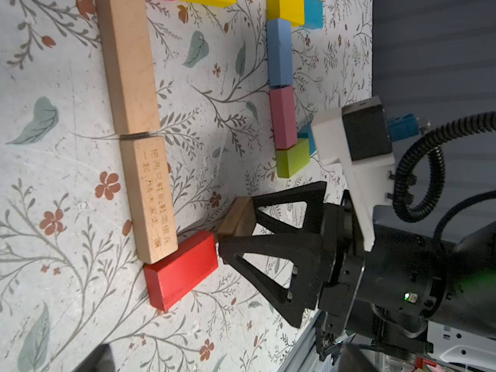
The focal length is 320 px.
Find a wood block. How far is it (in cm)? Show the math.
Position in the image: (118, 0)
Opposite edges: (104, 60), (151, 54)
Apparent size = √((151 - 104)² + (60 - 54)²) = 47 px
Physical size ≈ 2.7 cm
Depth = focal length × physical size / apparent size = 320 × 2.7 / 47 = 18.4 cm
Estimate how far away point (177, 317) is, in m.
0.242
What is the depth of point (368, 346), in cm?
49.9
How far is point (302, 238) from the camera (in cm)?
21.6
